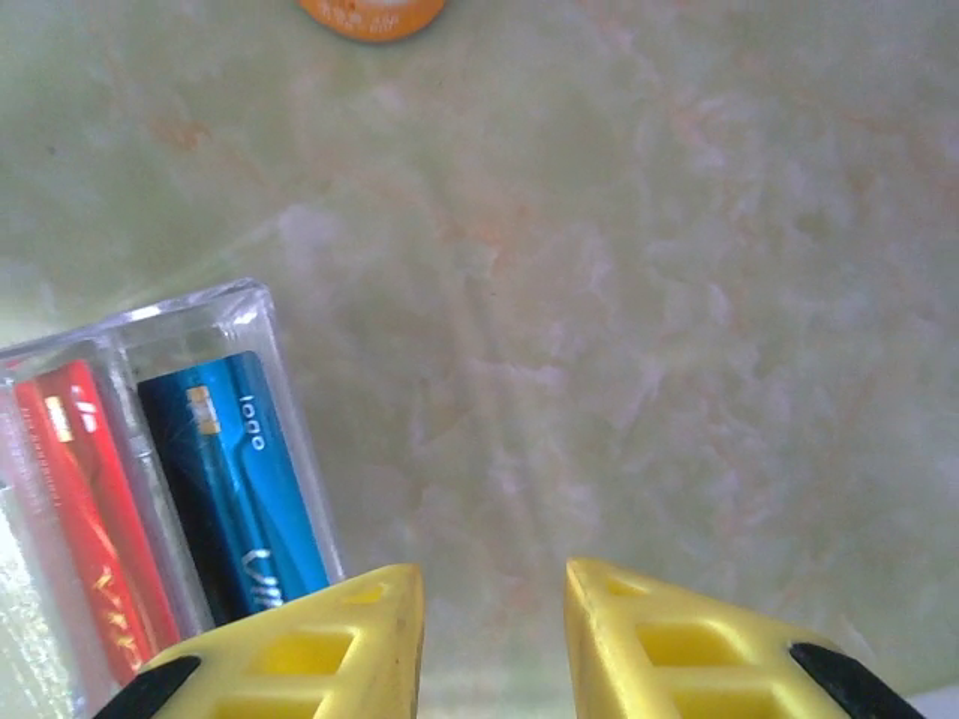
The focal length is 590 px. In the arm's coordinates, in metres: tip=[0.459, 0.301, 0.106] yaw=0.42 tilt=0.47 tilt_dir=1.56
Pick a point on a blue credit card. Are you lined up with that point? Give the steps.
Blue credit card: pixel (246, 480)
Where the gripper would land: (434, 476)
Error right in the picture ≈ -0.044 m
Error up in the picture ≈ 0.012 m
Picture right, in the arm's axes = (cos(yaw), sin(yaw)) = (cos(0.42), sin(0.42)) = (0.913, 0.408)
Picture up, in the arm's axes = (-sin(yaw), cos(yaw)) = (-0.408, 0.913)
Move = error right × picture right + error up × picture up = -0.044 × (0.913, 0.408) + 0.012 × (-0.408, 0.913) = (-0.045, -0.007) m
Target = tip + move = (0.459, 0.301) + (-0.045, -0.007) = (0.414, 0.294) m
Distance to move = √((-0.045)² + (-0.007)²) = 0.046 m
Lined up (within 0.02 m)? 0.046 ≥ 0.02, so no
